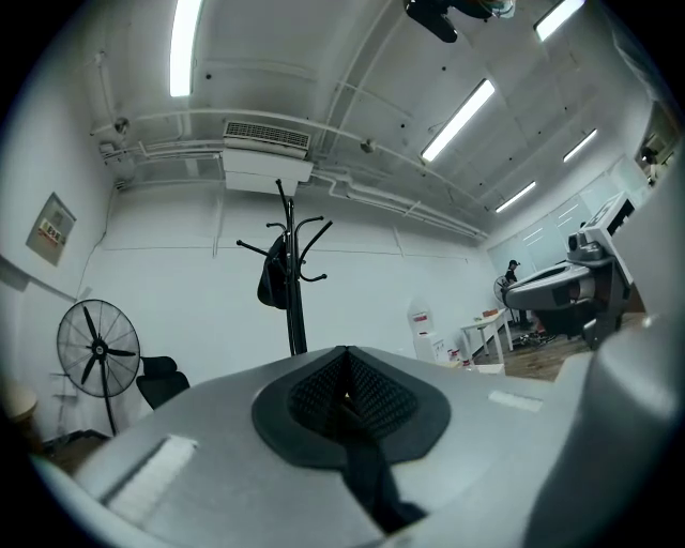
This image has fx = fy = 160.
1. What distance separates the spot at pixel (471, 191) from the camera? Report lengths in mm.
About 3204 mm.
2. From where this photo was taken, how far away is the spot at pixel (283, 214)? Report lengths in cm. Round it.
The depth is 190 cm.
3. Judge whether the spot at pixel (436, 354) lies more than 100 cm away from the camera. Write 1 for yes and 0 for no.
1
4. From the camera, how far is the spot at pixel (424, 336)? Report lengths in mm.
Estimated at 1770 mm.
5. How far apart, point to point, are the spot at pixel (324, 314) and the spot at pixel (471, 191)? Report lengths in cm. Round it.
They're about 449 cm apart.
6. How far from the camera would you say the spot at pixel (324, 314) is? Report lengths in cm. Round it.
162 cm or so.
